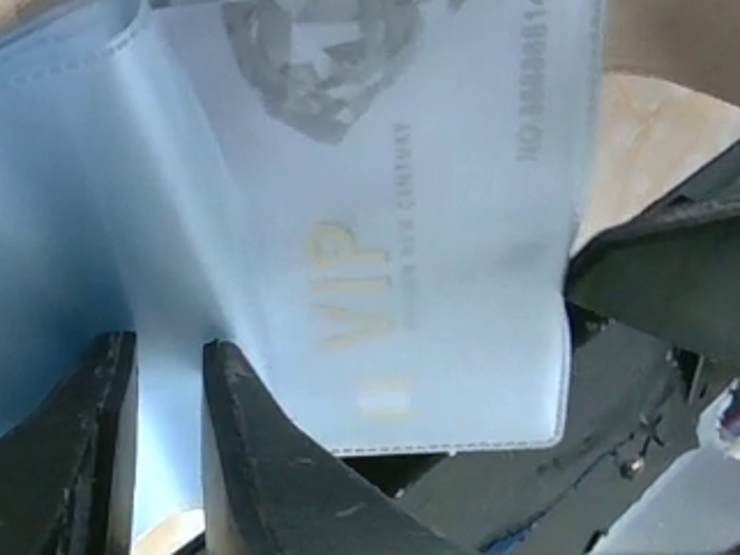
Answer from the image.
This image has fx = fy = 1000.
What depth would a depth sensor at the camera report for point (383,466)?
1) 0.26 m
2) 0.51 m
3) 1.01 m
1
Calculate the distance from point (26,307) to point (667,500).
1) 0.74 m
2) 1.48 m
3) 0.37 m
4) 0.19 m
3
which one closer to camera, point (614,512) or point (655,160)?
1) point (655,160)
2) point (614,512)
1
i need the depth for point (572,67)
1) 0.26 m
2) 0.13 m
2
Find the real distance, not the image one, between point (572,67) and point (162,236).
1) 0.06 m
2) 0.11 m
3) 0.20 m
1
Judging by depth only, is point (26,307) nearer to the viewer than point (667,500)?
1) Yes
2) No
1
